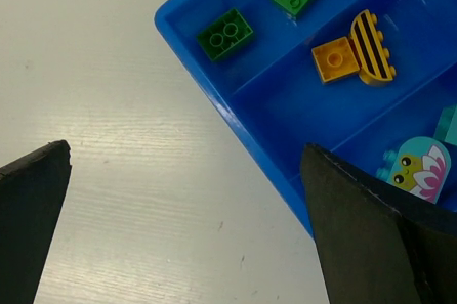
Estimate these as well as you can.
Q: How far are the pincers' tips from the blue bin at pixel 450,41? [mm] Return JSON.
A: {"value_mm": 297}
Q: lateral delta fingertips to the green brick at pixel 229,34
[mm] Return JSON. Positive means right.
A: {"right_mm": 33}
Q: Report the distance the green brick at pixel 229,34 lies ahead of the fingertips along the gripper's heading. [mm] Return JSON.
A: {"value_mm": 213}
